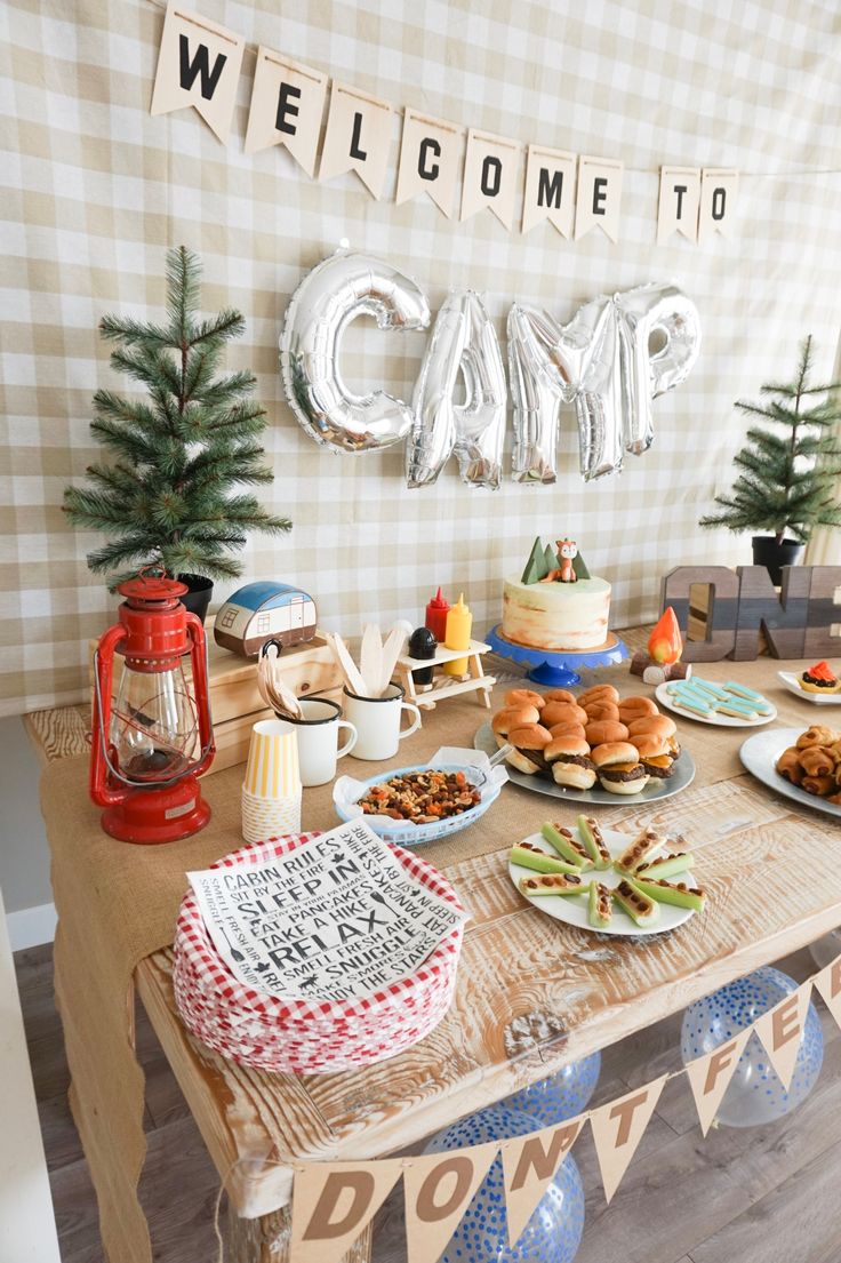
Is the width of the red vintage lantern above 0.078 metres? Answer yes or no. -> Yes
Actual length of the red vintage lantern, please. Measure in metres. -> 0.288 metres
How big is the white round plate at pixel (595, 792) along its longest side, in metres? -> 0.263 metres
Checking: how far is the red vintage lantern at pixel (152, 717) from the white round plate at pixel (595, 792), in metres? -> 0.516 metres
